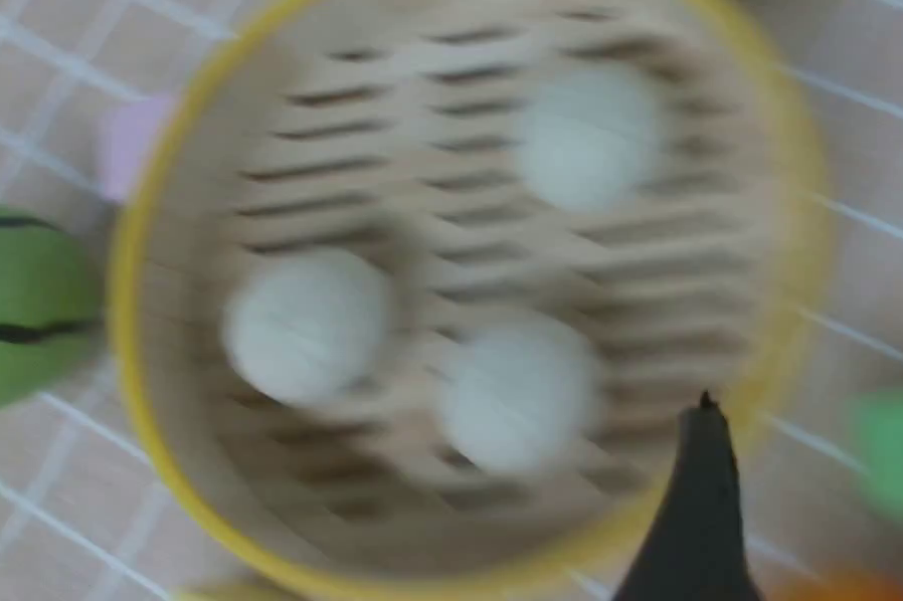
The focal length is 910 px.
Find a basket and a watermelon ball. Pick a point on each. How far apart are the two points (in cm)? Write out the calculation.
Basket: at (336, 142), depth ≈ 35.4 cm
Watermelon ball: at (14, 287), depth ≈ 32.7 cm
Gap in the image plane ≈ 12.1 cm
Depth gap = 35.4 − 32.7 = 2.7 cm
Straight-line distance = √(gap in the image plane² + depth gap²) = √(12.1² + 2.7²) = 12.4 cm
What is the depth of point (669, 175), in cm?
31.9
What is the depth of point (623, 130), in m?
0.31
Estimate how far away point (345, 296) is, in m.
0.31
